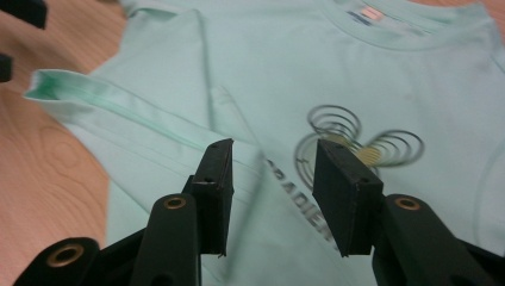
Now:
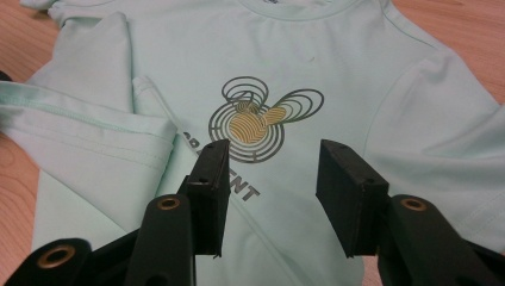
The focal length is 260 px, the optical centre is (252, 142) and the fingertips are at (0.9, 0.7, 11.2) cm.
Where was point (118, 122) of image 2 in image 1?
[196, 138]
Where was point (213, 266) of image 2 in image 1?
out of view
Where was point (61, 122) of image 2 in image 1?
[133, 128]
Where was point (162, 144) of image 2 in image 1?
[251, 175]
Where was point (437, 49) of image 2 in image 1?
out of view
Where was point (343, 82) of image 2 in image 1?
[445, 130]
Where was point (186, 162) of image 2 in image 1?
[272, 197]
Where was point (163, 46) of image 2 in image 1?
[242, 55]
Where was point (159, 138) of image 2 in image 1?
[245, 167]
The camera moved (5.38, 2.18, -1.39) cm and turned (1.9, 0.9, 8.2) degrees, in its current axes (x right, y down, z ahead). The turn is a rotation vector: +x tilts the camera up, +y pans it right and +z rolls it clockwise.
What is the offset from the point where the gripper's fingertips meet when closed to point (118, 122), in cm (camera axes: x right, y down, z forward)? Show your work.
Match in image 1: (196, 138)
Lens distortion: small
With the camera's turn undone = (196, 138) rotated by (-1.9, -0.9, -8.2) degrees = (192, 155)
Parallax in x = 192 − 118 = 74 px
Pixels from centre = 192 − 252 = -60 px
Depth = (focal length × move right − pixels from centre × move ahead) ÷ parallax = (260 × 5.38 − (-60) × (-1.39)) ÷ 74 = (1398.8 − 83.4) ÷ 74 = 1315.4 ÷ 74 = 17.8 cm
Right of the camera = (x − centre x) × depth ÷ focal length = (118 − 252) × 17.8 ÷ 260 = -9.2 cm
Down from the camera = (y − centre y) × depth ÷ focal length = (122 − 142) × 17.8 ÷ 260 = -1.4 cm
From the fingertips = (right, down, depth) − fingertips = (-9.2, -1.4, 17.8) − (0.9, 0.7, 11.2) = (-10.1, -2.1, 6.6) cm
Is that point where the fingertips would close? no
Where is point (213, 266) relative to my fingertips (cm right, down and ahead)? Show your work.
Match in image 1: out of view, so can't triangulate
Depth ≈ 13.4 cm
Right of the camera = (x − centre x) × depth ÷ focal length = (213 − 252) × 13.4 ÷ 260 = -2.0 cm
Down from the camera = (y − centre y) × depth ÷ focal length = (266 − 142) × 13.4 ÷ 260 = 6.4 cm
From the fingertips = (right, down, depth) − fingertips = (-2.0, 6.4, 13.4) − (0.9, 0.7, 11.2) = (-2.9, 5.7, 2.2) cm
Is that point where the fingertips would close? no
